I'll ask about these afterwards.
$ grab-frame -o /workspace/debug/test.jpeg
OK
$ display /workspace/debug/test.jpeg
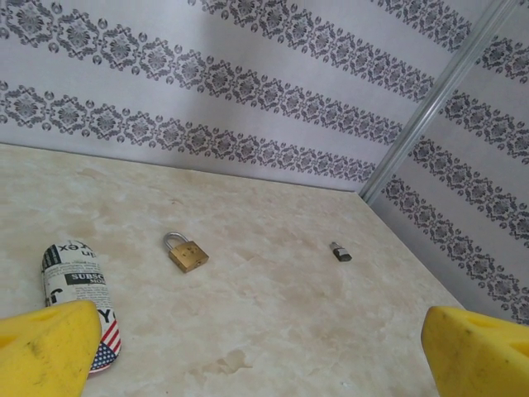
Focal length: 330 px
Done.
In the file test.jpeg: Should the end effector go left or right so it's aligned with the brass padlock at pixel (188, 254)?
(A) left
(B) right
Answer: A
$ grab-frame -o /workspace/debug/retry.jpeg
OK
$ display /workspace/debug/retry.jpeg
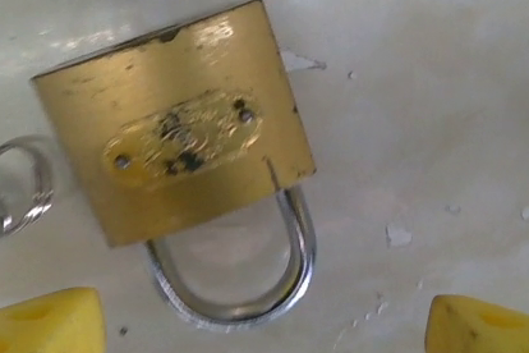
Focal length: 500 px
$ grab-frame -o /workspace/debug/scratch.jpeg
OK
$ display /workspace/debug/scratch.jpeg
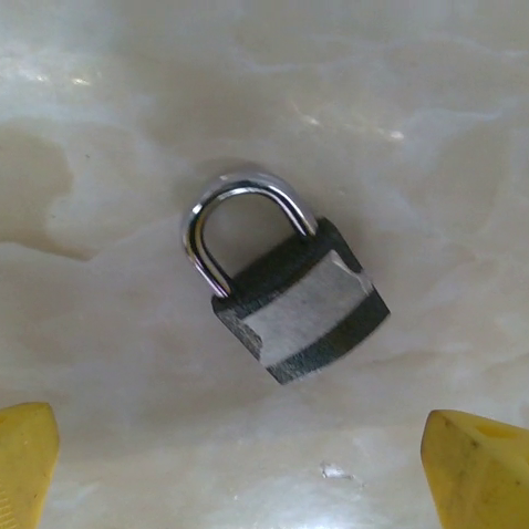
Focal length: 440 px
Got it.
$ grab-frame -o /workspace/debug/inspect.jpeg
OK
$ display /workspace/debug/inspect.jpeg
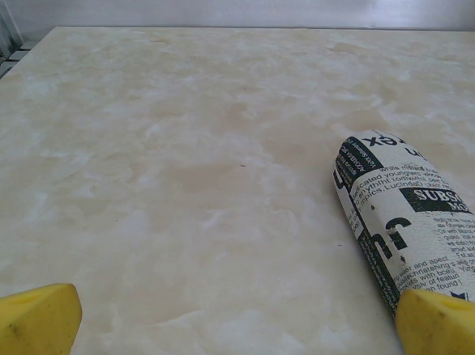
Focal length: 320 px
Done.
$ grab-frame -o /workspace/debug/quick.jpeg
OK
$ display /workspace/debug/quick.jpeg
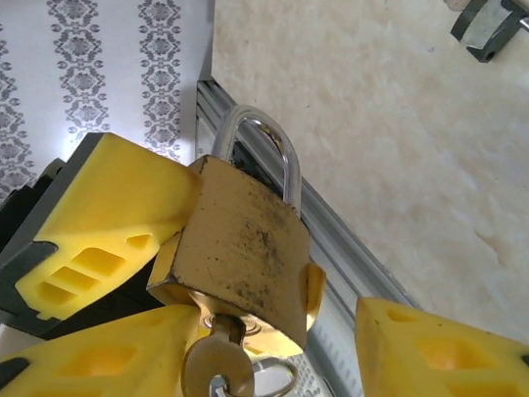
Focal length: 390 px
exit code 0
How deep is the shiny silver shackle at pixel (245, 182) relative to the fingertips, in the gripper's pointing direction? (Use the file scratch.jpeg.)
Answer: 0.020 meters.
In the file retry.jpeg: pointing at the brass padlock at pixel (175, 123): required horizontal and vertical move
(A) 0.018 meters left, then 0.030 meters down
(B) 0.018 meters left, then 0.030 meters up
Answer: B
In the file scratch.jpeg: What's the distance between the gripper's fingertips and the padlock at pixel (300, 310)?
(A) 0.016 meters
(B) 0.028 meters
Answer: B
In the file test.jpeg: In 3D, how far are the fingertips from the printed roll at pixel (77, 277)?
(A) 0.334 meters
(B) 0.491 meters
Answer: A
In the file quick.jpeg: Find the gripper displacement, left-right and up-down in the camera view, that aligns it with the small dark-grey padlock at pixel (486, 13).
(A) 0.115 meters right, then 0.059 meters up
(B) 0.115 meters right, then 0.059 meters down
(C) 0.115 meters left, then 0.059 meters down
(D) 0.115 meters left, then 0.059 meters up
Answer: A
